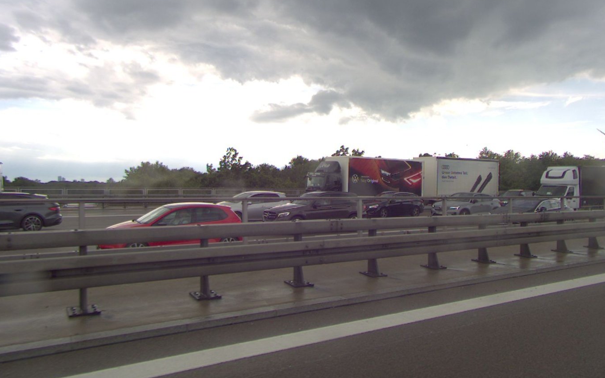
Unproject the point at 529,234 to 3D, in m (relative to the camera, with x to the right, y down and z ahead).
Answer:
(4.26, 0.81, 8.42)

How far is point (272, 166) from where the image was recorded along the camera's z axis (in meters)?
63.7

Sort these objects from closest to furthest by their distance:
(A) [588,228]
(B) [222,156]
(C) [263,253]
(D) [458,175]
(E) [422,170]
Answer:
(C) [263,253] < (A) [588,228] < (E) [422,170] < (D) [458,175] < (B) [222,156]

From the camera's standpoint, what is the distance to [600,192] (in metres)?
13.9

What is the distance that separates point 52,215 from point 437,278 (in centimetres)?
1530

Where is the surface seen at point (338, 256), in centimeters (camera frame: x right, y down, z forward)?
(47, 86, 582)

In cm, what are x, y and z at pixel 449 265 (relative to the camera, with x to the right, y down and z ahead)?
(236, 118, 719)

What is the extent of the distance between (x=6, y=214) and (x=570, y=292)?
17049 mm

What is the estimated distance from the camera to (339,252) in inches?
234

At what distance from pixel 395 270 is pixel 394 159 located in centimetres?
2572

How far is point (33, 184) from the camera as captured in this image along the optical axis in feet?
85.4

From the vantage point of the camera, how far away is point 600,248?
9270 mm

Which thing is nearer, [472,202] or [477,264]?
[477,264]

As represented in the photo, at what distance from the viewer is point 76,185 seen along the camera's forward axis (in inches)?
1082

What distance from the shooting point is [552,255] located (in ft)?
28.1

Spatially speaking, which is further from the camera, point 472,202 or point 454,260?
point 472,202

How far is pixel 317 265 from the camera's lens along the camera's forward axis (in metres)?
6.72

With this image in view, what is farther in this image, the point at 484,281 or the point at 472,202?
the point at 472,202

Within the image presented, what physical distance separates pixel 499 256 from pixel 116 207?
24486 millimetres

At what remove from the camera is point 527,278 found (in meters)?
6.58

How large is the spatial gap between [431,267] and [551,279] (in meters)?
1.72

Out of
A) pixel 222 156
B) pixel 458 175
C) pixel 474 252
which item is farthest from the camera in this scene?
pixel 222 156

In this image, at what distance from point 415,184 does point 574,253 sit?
79.8ft
